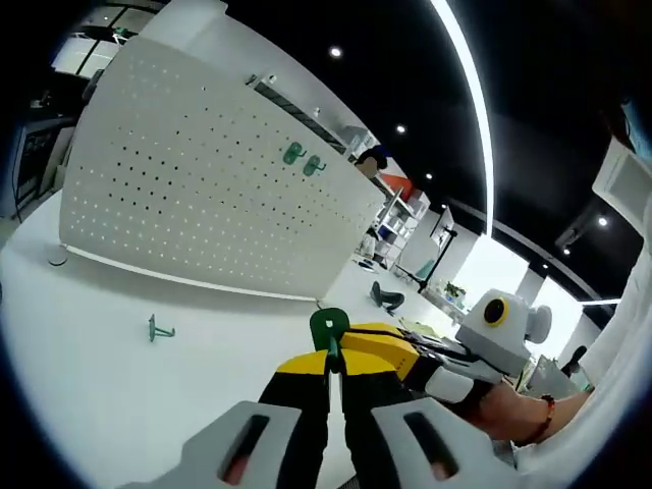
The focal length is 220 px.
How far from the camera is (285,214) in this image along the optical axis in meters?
0.43

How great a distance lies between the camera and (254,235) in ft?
1.35

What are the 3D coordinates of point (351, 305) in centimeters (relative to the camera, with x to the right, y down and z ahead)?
(7.7, 20.3, 76.8)

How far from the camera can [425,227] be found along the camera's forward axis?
534.2 cm

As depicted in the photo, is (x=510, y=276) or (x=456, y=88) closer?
(x=456, y=88)

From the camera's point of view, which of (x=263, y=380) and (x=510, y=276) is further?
(x=510, y=276)

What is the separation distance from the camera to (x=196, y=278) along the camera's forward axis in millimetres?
371

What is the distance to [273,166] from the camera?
362 mm

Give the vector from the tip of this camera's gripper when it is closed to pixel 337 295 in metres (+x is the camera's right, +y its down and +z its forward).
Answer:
(0.028, 0.120, 0.655)

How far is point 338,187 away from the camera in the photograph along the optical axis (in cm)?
47.8

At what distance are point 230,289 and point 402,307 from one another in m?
0.95

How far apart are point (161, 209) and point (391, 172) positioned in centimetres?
462.1

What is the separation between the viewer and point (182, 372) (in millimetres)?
197

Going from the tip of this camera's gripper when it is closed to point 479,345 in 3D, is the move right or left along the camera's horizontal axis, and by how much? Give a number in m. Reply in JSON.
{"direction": "right", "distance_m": 0.133}

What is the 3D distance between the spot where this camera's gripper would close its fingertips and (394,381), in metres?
0.06

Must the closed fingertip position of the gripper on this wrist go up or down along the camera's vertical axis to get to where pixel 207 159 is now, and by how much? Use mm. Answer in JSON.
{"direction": "up", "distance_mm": 195}

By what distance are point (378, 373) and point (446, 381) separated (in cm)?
6.9

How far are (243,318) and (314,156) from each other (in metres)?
0.35

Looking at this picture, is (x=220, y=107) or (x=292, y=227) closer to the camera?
(x=220, y=107)

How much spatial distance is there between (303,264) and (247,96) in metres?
0.40

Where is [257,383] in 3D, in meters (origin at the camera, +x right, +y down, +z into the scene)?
(-0.108, 0.197, 0.259)

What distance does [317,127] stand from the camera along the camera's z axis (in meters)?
2.42

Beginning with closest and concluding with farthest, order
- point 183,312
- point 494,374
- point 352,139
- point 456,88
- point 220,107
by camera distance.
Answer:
point 494,374 → point 220,107 → point 183,312 → point 456,88 → point 352,139

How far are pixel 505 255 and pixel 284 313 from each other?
18.998 ft

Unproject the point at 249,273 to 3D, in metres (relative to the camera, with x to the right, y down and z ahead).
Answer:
(-0.179, 0.053, 0.447)

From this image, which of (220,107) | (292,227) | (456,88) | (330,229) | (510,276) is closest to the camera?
(220,107)

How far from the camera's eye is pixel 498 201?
323.4 centimetres
